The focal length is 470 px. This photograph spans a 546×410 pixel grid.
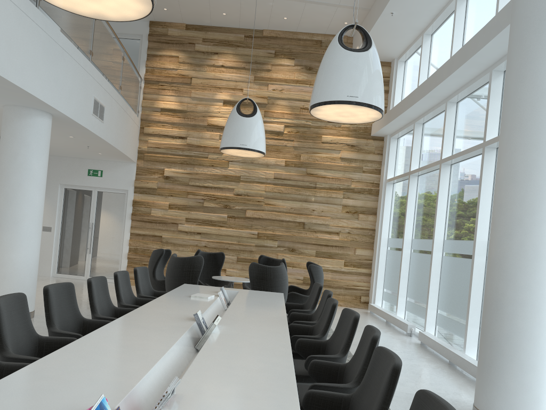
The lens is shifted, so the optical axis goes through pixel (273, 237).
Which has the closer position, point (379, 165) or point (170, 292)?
point (170, 292)

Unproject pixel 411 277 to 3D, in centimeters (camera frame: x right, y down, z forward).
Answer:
(284, 82, 970)

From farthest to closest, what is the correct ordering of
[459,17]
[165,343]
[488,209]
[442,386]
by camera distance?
[459,17] > [488,209] > [442,386] > [165,343]

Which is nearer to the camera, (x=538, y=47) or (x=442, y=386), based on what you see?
(x=538, y=47)

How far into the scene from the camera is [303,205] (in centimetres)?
1181

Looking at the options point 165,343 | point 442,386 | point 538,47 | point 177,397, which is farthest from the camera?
point 442,386

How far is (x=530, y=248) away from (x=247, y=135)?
5489mm

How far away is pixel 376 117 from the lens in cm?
557

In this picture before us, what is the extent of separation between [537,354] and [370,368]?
2.28 metres

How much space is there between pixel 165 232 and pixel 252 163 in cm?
282

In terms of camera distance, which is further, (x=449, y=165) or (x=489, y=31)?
(x=449, y=165)

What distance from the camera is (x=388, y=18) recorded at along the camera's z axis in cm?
950

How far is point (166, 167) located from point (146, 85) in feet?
7.00

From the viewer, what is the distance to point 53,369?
8.47 ft

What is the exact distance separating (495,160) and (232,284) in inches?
194

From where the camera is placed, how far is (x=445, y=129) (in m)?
8.28

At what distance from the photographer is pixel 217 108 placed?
39.0ft

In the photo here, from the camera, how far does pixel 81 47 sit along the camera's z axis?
300 inches

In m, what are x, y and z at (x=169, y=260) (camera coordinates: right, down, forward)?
(-1.71, 0.38, 7.82)

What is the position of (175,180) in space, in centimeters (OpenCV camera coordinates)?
(-246, -144, 1195)

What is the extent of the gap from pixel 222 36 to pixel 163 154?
3297 millimetres

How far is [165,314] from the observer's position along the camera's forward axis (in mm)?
4519

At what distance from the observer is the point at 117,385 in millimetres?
2424
